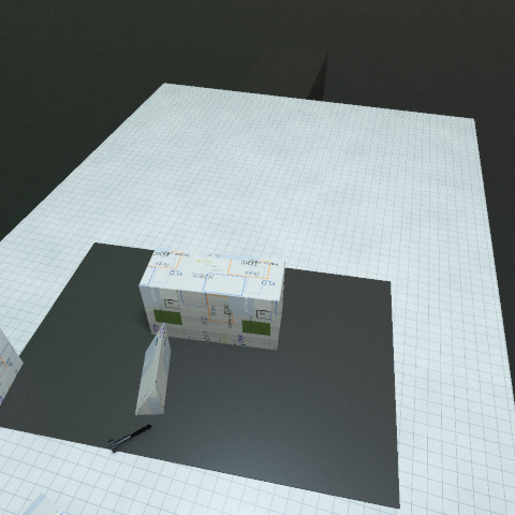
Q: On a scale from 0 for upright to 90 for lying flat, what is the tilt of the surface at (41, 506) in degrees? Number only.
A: 90
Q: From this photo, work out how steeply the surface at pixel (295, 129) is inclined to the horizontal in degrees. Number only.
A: 0
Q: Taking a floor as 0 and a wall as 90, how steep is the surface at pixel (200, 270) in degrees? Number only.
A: 0
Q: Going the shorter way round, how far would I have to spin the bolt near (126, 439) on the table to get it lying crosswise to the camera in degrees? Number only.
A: 32
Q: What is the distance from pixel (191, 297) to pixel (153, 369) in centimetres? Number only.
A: 8
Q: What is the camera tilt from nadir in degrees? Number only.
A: 46
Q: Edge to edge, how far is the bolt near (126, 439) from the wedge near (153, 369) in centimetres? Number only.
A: 1
